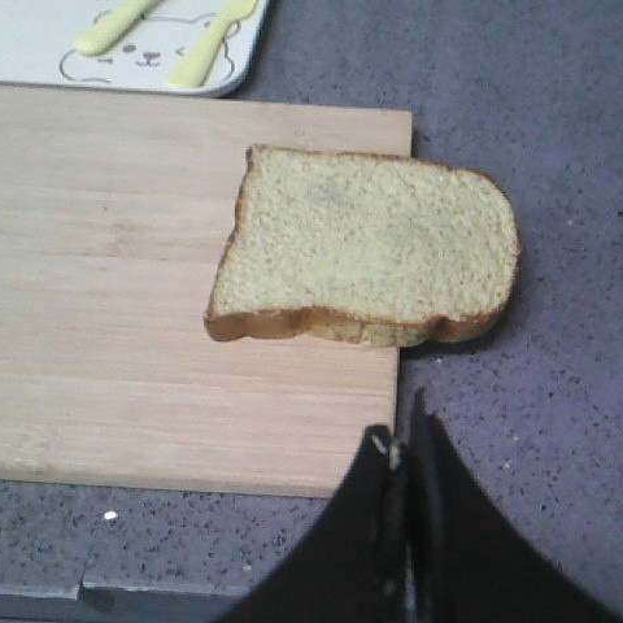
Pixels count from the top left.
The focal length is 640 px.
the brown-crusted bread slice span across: 14 cm.
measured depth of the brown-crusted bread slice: 30 cm.
